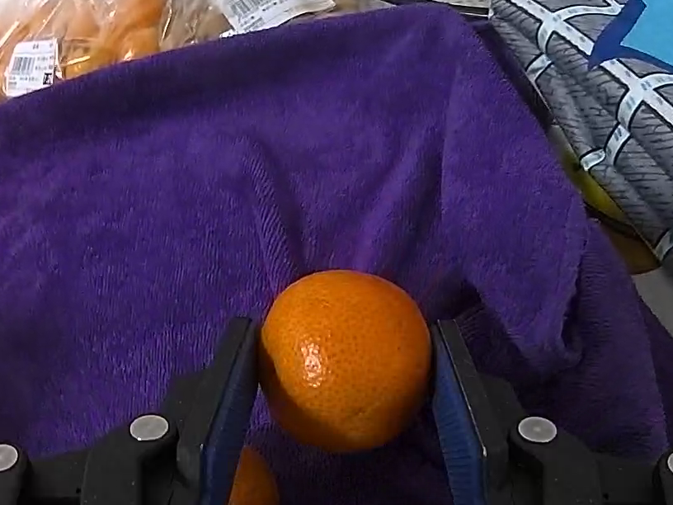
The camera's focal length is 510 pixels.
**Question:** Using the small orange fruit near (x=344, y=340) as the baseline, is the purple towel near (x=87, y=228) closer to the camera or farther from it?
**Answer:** farther

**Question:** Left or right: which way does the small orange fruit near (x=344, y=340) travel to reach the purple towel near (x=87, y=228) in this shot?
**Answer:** left

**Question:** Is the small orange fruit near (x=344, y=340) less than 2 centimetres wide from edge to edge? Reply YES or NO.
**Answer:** NO

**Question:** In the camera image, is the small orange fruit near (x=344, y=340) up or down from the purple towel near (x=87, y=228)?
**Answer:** down

